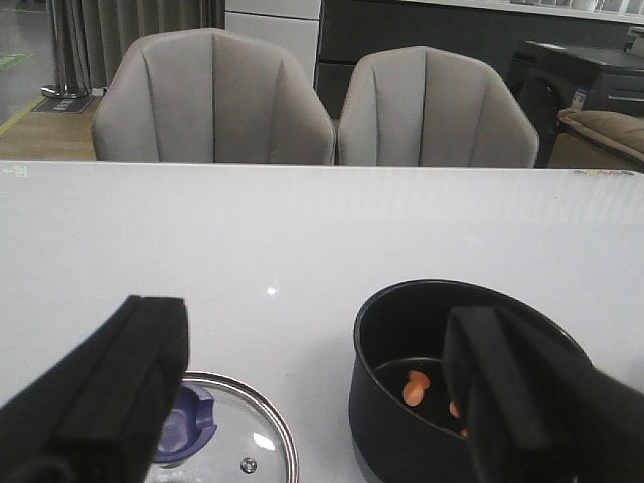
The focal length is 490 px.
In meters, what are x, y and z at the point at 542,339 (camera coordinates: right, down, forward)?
(0.039, 0.021, 0.089)

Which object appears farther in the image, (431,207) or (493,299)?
(431,207)

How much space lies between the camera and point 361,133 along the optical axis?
111.0cm

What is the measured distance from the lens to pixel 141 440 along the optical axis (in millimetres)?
81

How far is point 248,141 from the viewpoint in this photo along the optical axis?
3.640ft

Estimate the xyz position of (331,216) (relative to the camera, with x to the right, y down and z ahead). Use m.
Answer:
(0.013, -0.003, 0.712)

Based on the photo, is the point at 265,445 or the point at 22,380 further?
the point at 22,380

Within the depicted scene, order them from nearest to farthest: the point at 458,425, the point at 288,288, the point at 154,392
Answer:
the point at 154,392, the point at 458,425, the point at 288,288

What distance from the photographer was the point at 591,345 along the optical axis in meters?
0.51

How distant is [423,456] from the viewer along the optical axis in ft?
1.01

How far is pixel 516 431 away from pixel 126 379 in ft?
0.20

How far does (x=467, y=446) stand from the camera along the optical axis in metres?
0.29

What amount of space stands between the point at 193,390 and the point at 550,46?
2226 millimetres

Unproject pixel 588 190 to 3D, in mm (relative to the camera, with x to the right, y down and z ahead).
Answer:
(478, -51, 896)

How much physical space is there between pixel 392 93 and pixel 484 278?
0.67 m

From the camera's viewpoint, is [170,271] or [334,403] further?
[170,271]

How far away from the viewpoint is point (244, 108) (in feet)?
3.59

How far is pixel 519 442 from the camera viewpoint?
74 millimetres

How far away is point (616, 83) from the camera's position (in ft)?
5.97

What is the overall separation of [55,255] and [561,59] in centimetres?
203.2

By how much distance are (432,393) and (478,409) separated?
0.36m

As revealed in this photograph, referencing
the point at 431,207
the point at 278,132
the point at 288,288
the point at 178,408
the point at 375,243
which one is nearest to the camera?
the point at 178,408

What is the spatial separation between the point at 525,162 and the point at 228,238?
0.79m
